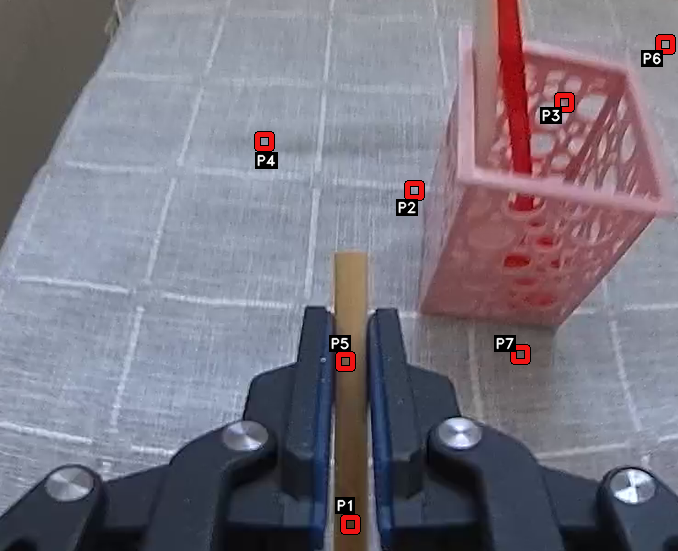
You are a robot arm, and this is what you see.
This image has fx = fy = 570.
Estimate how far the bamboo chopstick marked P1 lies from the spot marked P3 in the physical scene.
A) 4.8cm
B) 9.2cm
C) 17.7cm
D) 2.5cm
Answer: C
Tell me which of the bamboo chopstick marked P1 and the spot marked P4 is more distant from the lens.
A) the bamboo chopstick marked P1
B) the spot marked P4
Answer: B
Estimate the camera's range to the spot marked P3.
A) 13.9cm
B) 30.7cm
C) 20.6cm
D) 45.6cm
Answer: C
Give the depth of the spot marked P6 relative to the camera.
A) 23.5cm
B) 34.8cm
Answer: B
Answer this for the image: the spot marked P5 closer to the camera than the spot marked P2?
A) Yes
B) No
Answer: A
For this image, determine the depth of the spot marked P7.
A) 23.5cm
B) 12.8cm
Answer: A
